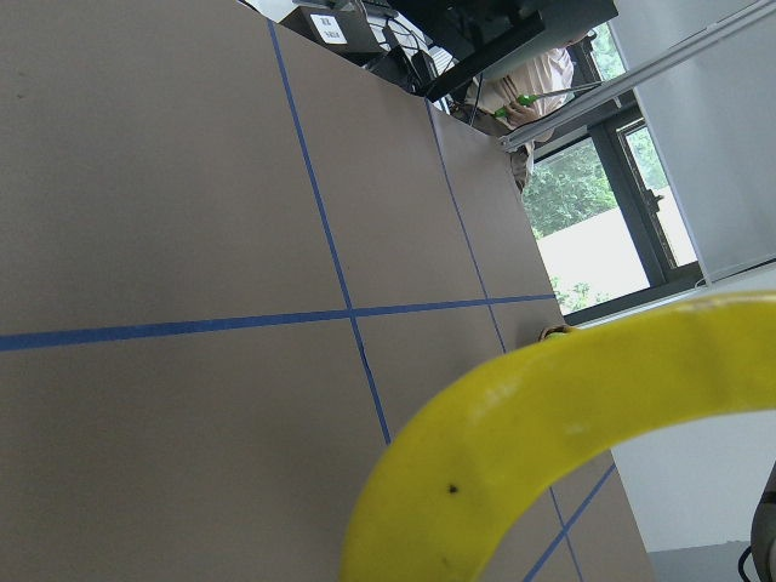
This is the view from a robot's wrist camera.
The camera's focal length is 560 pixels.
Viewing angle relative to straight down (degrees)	59
